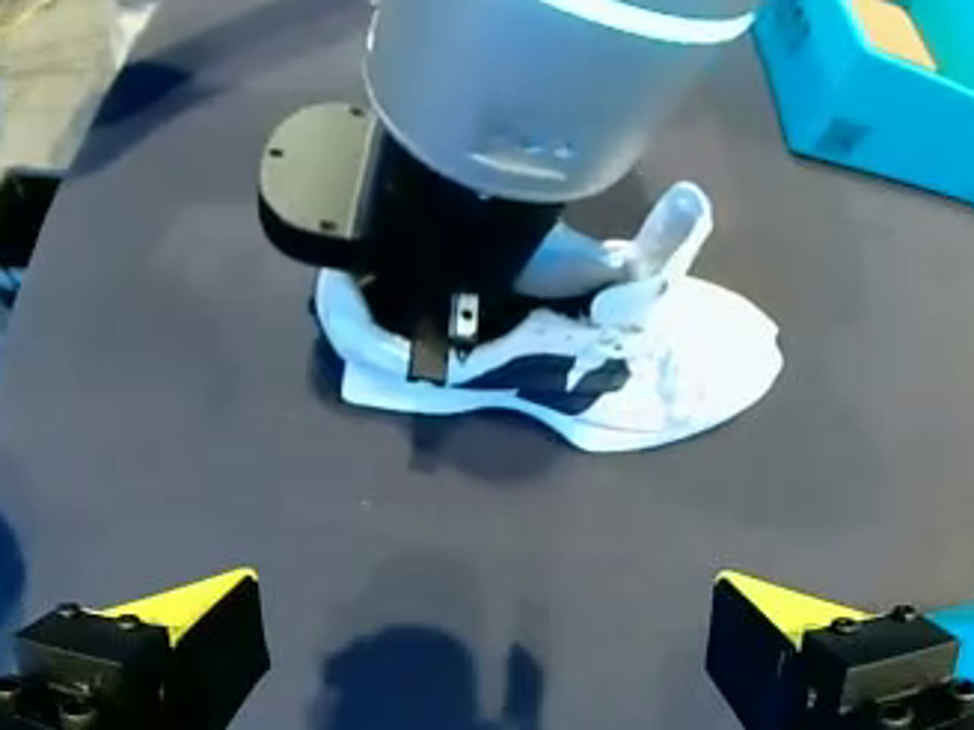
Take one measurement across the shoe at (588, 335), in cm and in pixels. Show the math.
Real size ≈ 26.4 cm
Endpoints: (341, 394), (743, 299)
Apparent size = sqrt((743 - 341)^2 + (394 - 299)^2) = 413 px
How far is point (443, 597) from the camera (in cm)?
35.4
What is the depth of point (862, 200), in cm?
49.8
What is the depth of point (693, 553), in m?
0.375
